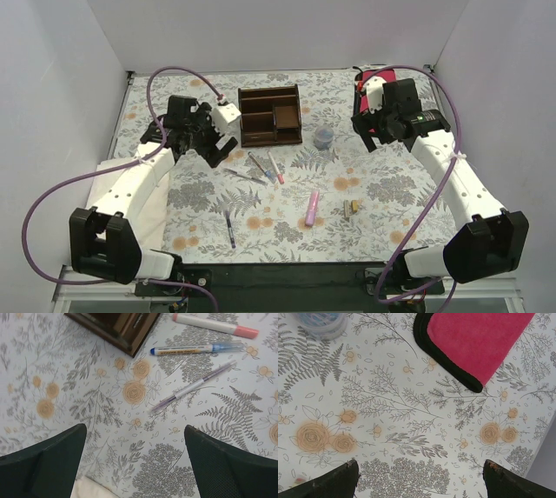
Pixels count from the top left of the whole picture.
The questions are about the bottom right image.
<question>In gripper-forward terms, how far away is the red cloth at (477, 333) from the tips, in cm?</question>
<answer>Close to 24.9 centimetres.</answer>
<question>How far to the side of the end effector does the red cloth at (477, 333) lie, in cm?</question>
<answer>Should be 8.4 centimetres right.</answer>
